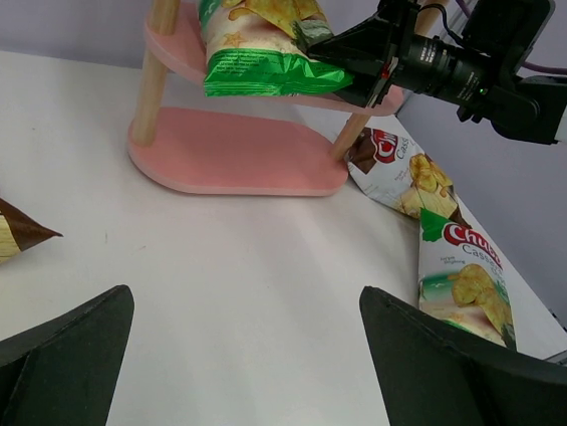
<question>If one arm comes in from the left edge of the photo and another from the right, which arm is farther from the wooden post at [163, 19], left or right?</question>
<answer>Right</answer>
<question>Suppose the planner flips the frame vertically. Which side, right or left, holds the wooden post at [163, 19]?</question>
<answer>Left</answer>
